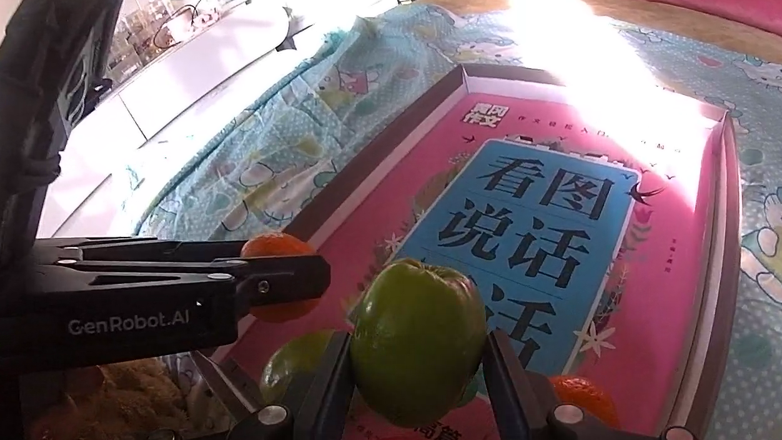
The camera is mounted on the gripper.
Drawing a vertical line through the small orange at (573, 390), how many of the green apple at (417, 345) and the small orange at (573, 390) lie strictly to its right in the picture: none or one? none
A puck slides from the small orange at (573, 390) horizontally toward the left border of the image. Will it go over the image's central vertical line? yes
